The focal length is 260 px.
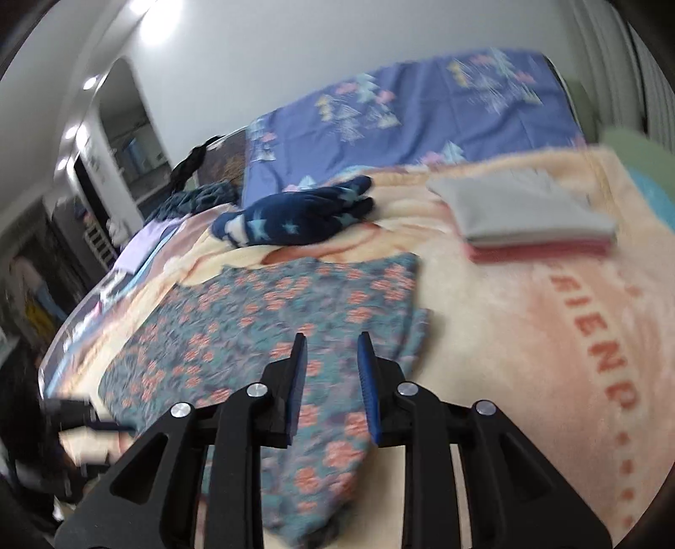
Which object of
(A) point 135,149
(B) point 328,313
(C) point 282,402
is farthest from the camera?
(A) point 135,149

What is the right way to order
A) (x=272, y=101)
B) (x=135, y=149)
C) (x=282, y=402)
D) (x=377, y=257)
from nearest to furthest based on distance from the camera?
(x=282, y=402) < (x=377, y=257) < (x=272, y=101) < (x=135, y=149)

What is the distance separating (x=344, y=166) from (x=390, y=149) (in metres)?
0.206

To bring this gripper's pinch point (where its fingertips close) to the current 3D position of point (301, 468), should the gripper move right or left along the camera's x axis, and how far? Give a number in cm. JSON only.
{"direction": "left", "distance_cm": 2.4}

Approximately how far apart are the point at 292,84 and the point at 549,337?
4.679 feet

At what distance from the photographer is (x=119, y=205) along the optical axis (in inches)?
93.81

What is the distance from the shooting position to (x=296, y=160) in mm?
1107

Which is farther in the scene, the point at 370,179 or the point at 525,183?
the point at 370,179

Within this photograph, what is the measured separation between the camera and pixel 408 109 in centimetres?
84.2

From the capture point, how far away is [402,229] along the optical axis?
14.84 inches

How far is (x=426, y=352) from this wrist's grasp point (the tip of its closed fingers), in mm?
92

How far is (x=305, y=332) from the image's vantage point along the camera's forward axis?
25.7cm

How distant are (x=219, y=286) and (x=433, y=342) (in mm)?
341

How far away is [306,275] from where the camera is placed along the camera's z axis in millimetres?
327

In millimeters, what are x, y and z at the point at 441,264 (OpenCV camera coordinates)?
(115, -9, 264)

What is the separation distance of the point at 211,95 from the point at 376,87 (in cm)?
110.0

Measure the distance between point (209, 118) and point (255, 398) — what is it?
1844 millimetres

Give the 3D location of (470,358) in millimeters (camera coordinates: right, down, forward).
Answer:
(99, 63, 164)

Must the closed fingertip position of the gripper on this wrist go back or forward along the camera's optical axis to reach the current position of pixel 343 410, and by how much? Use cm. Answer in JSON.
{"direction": "forward", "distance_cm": 2.9}

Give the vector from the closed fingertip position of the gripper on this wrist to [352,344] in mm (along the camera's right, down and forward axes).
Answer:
(13, 24, 82)

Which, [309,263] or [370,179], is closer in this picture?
[309,263]

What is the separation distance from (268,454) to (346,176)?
29.63 inches

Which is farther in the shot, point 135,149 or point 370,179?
point 135,149

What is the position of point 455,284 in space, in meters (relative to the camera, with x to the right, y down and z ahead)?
(0.116, 0.012, 0.231)

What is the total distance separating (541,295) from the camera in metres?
0.173

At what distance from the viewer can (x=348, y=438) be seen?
0.456ft

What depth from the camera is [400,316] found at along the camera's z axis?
207mm
